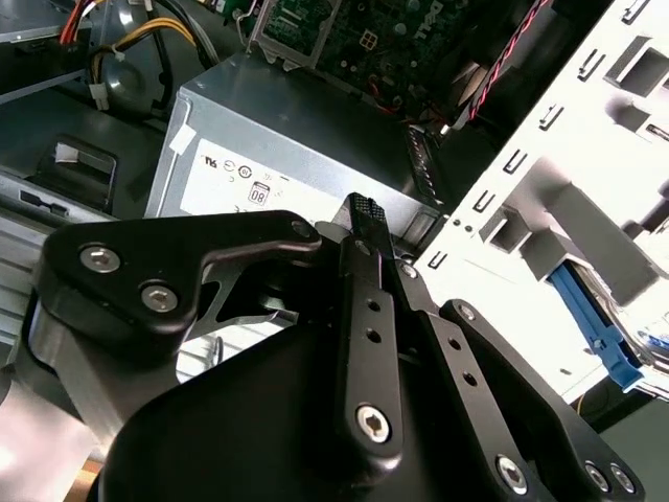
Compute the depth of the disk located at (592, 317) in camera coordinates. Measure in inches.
~12.5 inches
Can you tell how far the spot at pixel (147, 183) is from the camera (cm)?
~28.4 centimetres
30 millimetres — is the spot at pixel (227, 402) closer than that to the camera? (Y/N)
N
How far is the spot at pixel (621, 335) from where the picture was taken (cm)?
~29.0 centimetres
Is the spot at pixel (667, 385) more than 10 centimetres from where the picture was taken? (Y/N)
Y
